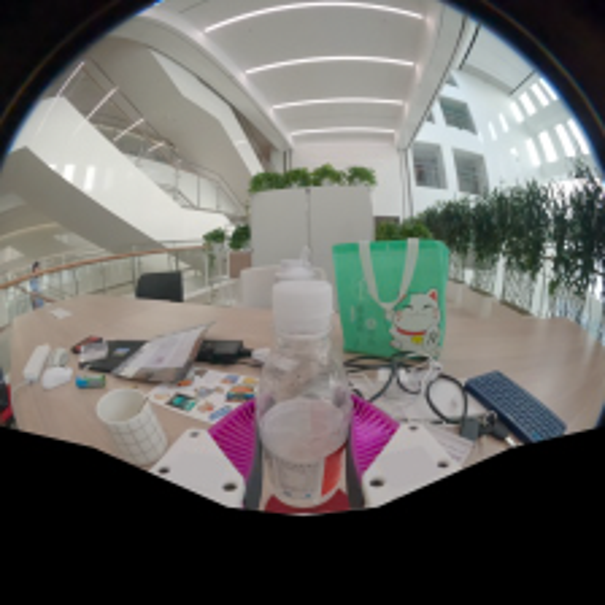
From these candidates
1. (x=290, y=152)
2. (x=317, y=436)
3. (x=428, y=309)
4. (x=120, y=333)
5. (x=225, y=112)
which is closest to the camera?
(x=317, y=436)

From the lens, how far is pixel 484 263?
254.5 centimetres

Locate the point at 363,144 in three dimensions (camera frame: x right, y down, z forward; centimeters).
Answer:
(179.1, -473.6, 581.1)

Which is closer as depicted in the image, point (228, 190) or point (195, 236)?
point (195, 236)

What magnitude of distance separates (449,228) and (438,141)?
12.429ft

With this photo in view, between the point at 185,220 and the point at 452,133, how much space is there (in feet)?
24.148

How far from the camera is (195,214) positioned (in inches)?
185.00

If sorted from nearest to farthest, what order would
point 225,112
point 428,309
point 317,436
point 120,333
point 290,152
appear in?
point 317,436 → point 428,309 → point 120,333 → point 225,112 → point 290,152

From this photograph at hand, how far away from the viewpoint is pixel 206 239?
3.146 m

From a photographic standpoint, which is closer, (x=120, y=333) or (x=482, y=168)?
(x=120, y=333)

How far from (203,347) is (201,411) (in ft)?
0.653

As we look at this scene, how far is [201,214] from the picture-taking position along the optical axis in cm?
486.3

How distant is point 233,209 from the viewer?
242.98 inches

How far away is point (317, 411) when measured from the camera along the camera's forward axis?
0.090 meters

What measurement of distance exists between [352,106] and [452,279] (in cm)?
486.0

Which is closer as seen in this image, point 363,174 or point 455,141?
point 363,174

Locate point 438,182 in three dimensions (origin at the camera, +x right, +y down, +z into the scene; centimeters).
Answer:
(365.1, -321.8, 499.8)

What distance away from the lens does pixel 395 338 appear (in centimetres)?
46.0

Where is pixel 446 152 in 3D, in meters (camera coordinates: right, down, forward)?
(3.944, -4.098, 4.561)

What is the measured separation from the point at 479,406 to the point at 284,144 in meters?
7.409

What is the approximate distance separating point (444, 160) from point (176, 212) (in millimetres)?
6827

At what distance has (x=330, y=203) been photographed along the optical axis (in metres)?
2.622

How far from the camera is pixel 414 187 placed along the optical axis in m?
5.399
